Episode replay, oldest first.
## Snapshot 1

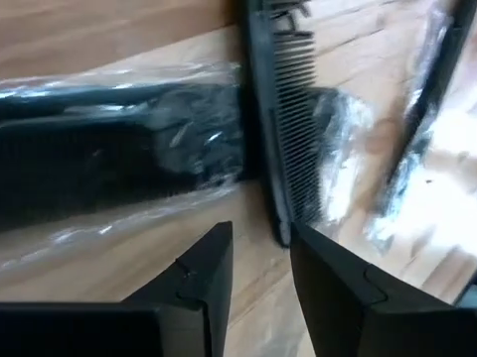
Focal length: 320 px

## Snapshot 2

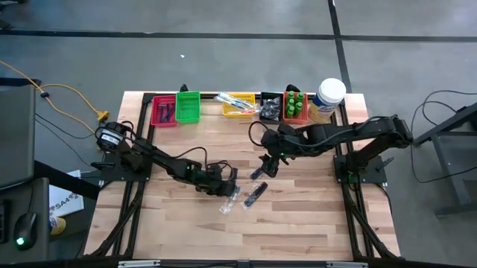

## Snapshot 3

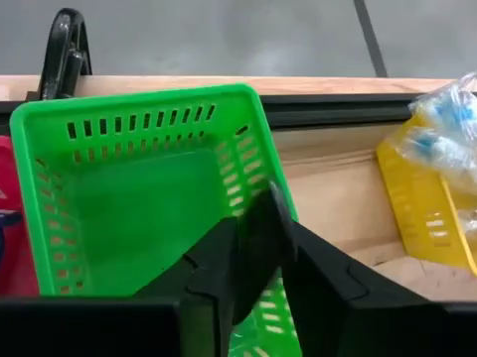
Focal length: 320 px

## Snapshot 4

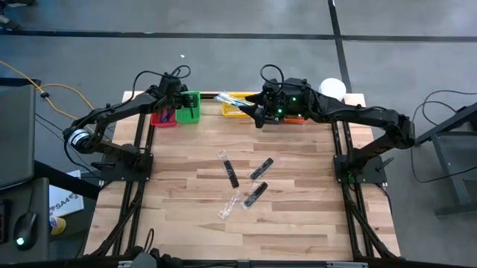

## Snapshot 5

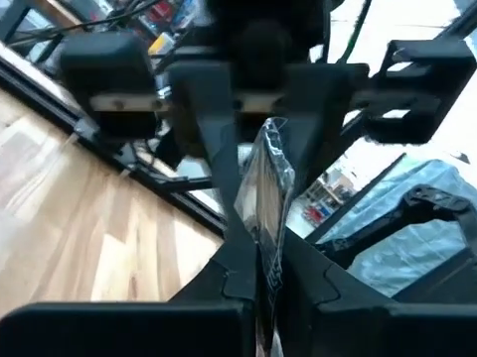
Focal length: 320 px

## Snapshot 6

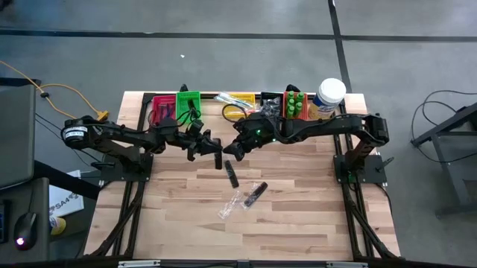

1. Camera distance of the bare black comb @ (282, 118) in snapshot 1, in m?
0.103 m.
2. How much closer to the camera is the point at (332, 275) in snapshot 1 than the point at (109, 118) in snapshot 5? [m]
0.113 m.
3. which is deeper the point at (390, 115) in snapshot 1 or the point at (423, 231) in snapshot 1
The point at (423, 231) in snapshot 1.
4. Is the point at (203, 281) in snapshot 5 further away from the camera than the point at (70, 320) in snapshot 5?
Yes.
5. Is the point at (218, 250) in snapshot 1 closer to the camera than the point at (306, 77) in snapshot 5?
Yes.
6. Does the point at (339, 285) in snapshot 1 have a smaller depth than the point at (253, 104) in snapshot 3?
Yes.
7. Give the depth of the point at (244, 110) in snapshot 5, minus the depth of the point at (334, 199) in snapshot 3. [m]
-0.067 m.
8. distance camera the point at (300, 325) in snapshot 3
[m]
0.083 m.
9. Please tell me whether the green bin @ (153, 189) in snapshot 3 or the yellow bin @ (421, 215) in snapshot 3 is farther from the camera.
The yellow bin.
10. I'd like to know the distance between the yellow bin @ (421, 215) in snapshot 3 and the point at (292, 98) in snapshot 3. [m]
0.122 m.
